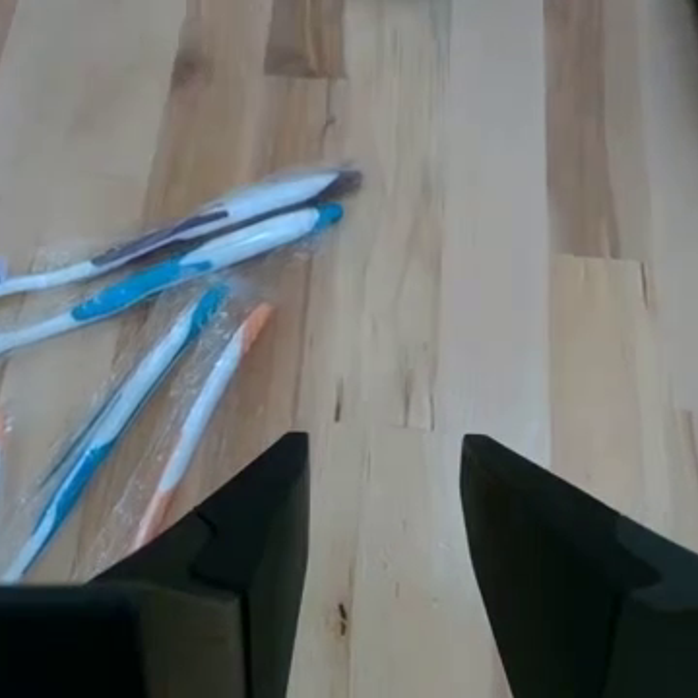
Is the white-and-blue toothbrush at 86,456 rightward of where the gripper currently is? no
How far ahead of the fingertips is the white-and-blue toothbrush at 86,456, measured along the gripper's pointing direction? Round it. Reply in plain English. The white-and-blue toothbrush at 86,456: 11 cm.
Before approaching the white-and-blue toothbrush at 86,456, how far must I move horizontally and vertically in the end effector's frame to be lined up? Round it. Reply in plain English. The gripper should go 10 cm to the left and 7 cm down.
